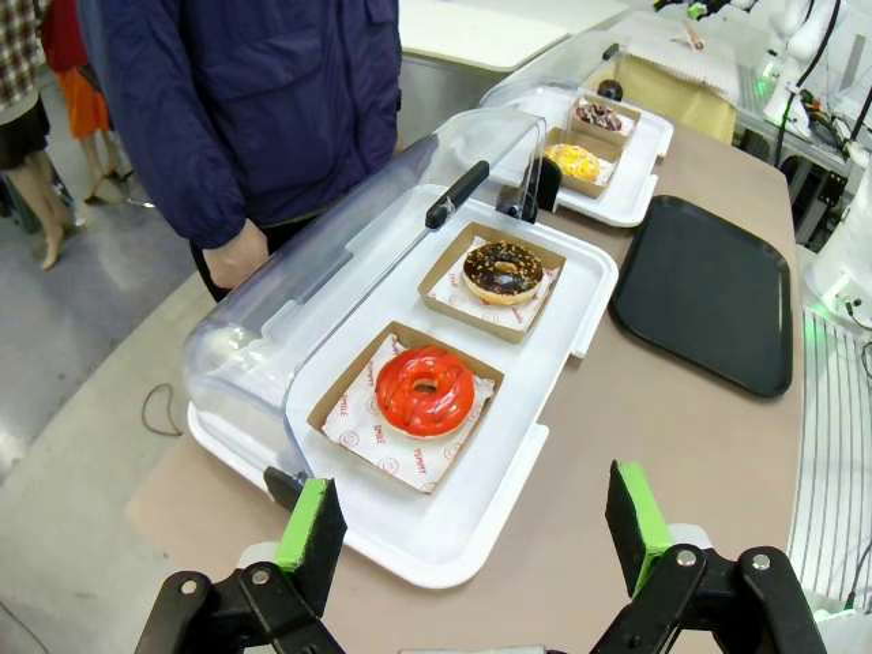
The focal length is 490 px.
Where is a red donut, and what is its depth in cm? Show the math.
Location: (425, 388)
Endpoints: (376, 391), (473, 391)
Size in the image = 473 - 376 = 97 px
Physical size ≈ 8.9 cm
Depth = focal length * physical size / size in the image = 490 * 8.9 / 97 = 45.0 cm
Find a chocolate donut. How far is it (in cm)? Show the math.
Location: (504, 273)
Endpoints: (463, 273), (542, 273)
Size in the image = 542 - 463 = 79 px
Physical size ≈ 9.4 cm
Depth = focal length * physical size / size in the image = 490 * 9.4 / 79 = 58.3 cm
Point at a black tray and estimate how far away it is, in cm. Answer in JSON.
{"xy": [703, 286], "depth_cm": 61.8}
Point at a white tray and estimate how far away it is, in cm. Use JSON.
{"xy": [433, 538], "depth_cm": 39.7}
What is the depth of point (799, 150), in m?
1.485
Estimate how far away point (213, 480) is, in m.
0.421
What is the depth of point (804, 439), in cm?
62.9
